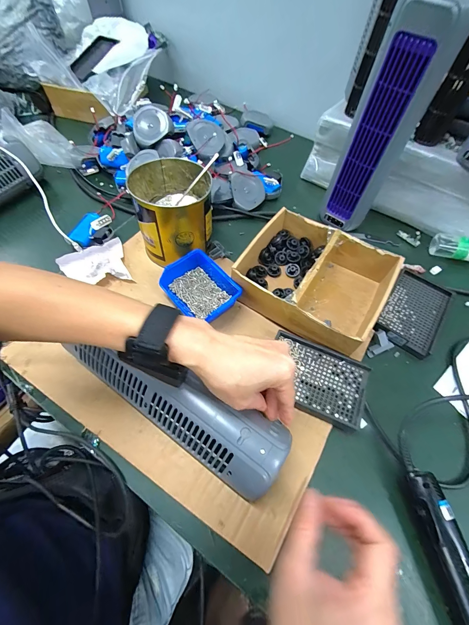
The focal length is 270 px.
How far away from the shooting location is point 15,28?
0.607m

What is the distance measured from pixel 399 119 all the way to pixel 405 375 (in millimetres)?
350

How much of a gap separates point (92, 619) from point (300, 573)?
25.1 cm

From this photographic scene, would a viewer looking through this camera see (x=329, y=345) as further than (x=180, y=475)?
Yes

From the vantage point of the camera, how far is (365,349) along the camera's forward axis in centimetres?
40.1

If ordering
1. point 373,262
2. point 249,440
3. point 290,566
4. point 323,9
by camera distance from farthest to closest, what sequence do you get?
point 323,9
point 373,262
point 249,440
point 290,566

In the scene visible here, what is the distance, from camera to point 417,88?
12.99 inches

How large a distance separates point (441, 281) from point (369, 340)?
0.681 feet

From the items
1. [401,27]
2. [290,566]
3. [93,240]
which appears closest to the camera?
[290,566]

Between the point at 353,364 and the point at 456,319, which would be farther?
the point at 456,319

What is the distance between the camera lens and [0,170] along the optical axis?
49.1cm

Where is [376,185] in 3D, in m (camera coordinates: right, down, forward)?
(0.239, -0.214, 0.458)

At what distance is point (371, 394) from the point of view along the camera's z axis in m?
0.384

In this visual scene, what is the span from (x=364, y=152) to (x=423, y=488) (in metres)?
0.449

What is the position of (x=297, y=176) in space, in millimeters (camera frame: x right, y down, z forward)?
(145, -311, 624)

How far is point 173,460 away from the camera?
32.9 cm

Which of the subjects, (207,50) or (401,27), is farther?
(207,50)

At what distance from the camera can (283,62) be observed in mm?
755

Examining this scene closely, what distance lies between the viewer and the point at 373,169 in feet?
1.380

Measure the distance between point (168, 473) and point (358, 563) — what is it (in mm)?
210

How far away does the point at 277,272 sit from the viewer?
459 millimetres

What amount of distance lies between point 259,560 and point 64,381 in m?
0.315

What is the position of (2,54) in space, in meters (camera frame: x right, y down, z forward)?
(-0.531, -0.591, 0.623)
